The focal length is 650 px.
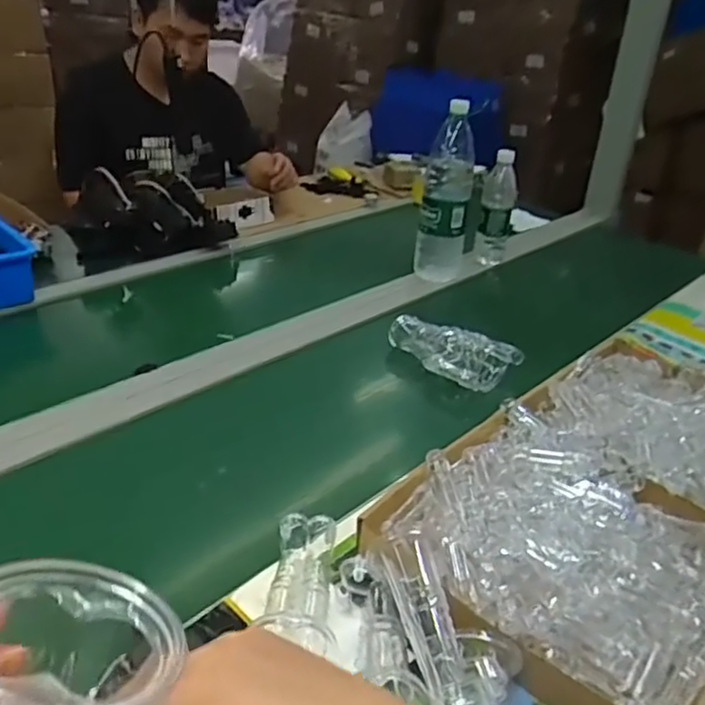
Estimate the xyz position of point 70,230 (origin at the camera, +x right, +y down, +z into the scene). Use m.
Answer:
(-0.545, -0.236, 1.252)

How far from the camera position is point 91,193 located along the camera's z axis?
4.083ft

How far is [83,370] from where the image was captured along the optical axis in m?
1.256

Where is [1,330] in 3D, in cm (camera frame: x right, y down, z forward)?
(-60.2, -3.8, 111.1)

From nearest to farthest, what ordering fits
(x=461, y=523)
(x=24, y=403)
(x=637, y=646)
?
(x=637, y=646) < (x=461, y=523) < (x=24, y=403)

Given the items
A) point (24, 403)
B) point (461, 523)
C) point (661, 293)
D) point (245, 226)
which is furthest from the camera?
point (661, 293)

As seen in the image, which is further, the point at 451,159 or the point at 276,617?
the point at 451,159

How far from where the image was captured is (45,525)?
0.892 metres

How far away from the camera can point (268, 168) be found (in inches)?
60.35

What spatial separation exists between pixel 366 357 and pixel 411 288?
1.077ft

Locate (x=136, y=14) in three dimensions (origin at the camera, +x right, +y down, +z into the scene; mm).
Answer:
(-526, -825, 1580)

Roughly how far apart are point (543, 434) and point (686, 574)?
7.59 inches

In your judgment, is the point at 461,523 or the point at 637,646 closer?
the point at 637,646

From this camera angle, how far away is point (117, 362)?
4.314 feet

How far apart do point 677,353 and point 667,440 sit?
43.5cm

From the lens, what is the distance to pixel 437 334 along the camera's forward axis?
0.971m

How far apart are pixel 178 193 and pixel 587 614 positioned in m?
1.146

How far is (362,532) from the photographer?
607 millimetres

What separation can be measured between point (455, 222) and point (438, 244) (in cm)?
6.6

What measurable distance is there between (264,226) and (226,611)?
1060 millimetres

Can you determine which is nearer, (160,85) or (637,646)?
(637,646)

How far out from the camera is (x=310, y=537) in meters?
0.608

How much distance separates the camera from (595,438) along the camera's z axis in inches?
27.05
